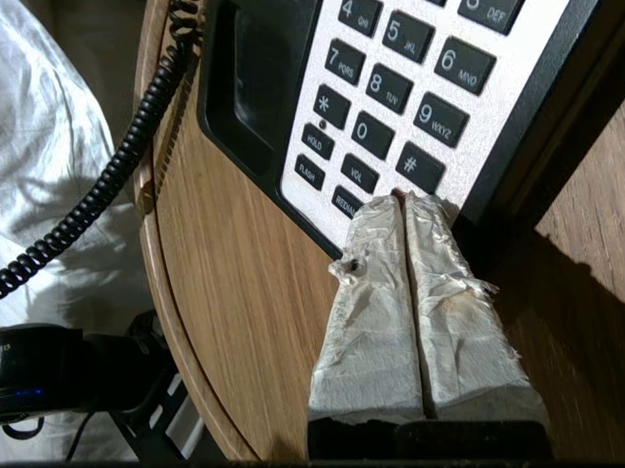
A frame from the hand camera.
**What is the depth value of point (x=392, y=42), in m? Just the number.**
0.124

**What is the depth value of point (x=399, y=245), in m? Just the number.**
0.099

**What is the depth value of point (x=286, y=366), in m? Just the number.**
0.243

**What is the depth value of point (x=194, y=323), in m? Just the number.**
0.307

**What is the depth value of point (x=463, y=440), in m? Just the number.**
0.059

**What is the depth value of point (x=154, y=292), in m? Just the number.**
0.334

